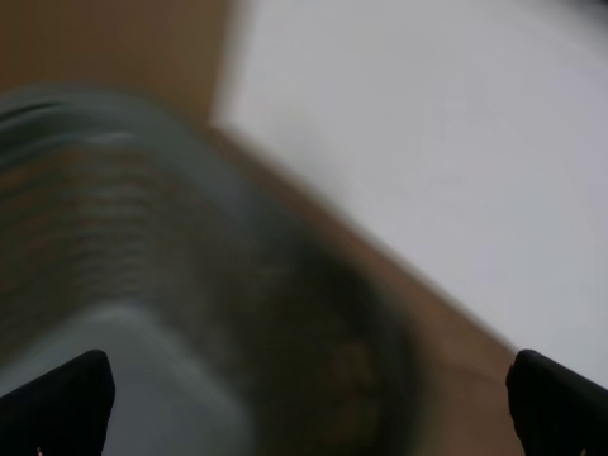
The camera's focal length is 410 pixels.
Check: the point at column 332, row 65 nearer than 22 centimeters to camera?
nope

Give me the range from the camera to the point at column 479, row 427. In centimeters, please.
It's about 51.5 centimeters away.

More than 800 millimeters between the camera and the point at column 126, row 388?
nope

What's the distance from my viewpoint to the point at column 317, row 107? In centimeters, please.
Somewhere near 54.8 centimeters.

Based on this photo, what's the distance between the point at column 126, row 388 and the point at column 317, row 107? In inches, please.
~15.7 inches

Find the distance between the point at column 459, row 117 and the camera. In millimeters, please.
Close to 446 millimeters.

